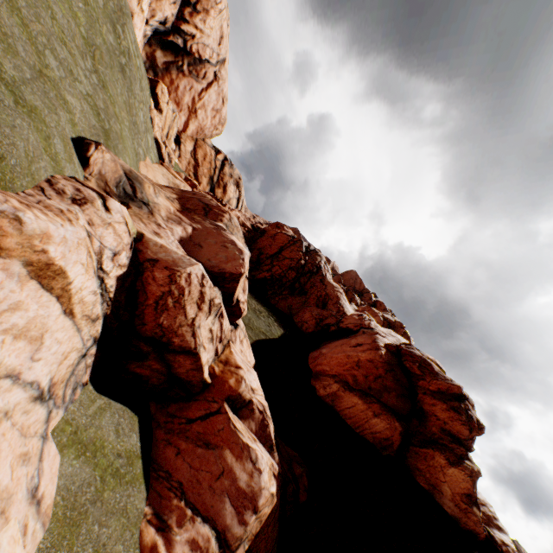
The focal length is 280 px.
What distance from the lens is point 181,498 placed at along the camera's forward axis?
9.30 meters

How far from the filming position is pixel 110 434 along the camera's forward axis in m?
8.94

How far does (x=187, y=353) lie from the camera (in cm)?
1127

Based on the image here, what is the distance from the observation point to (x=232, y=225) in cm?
1900

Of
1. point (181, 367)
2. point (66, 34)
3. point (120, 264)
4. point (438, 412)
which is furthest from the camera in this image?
point (438, 412)

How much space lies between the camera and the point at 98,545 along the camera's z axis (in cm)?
701

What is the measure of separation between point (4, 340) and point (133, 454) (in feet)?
19.9

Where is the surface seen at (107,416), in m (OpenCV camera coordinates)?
(-5.60, 4.66, 9.17)

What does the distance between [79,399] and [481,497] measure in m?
26.1

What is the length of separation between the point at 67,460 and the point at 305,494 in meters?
12.0

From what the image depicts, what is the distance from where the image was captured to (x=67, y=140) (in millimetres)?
10477

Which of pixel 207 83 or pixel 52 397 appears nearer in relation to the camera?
pixel 52 397

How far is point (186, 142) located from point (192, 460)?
55088 mm

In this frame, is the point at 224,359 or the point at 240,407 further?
the point at 224,359

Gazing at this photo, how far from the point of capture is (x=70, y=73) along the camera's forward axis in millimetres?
12070

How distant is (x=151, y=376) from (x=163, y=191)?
1145 cm

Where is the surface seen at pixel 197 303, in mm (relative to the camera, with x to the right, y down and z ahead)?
(-3360, 1157, 11750)

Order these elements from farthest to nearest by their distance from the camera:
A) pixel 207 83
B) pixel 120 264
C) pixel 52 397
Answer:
pixel 207 83
pixel 120 264
pixel 52 397

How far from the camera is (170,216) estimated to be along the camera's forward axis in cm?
1527

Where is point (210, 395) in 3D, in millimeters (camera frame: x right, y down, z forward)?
(-2938, 5280, 12289)

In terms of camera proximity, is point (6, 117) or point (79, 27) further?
point (79, 27)

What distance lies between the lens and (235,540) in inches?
371

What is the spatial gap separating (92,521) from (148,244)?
862 cm
